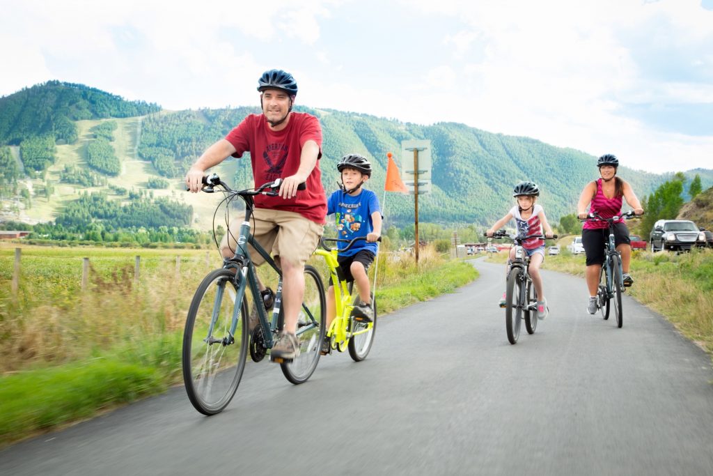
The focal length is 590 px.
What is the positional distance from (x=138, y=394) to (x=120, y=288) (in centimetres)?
379

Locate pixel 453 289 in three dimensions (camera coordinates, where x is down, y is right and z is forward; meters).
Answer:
(1.39, 2.61, 15.97)

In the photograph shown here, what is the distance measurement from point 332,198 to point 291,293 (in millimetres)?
1902

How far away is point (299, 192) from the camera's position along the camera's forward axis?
14.1ft

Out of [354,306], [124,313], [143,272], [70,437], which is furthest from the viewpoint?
[143,272]

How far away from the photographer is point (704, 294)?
957cm

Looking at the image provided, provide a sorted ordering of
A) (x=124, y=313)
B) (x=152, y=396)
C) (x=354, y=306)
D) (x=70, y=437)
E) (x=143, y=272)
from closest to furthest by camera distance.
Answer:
(x=70, y=437) → (x=152, y=396) → (x=354, y=306) → (x=124, y=313) → (x=143, y=272)

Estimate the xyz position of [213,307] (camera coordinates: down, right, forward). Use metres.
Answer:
(0.44, -0.91, 3.77)

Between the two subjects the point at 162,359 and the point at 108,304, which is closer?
the point at 162,359

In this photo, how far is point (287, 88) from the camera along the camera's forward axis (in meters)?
4.13

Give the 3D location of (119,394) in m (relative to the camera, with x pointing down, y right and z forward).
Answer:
(1.07, -1.63, 4.07)

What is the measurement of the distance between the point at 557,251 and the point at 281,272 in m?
75.3

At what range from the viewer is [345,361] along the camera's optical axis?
19.0 feet

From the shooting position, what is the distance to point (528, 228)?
25.0 feet

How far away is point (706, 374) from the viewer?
16.0 feet

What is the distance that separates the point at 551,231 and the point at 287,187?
4.94m

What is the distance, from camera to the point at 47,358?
214 inches

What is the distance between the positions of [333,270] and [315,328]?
56cm

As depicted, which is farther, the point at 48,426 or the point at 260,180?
the point at 260,180

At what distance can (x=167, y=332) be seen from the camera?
254 inches

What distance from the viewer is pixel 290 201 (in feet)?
14.3

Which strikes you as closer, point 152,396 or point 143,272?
point 152,396

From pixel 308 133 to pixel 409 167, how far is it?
1641cm
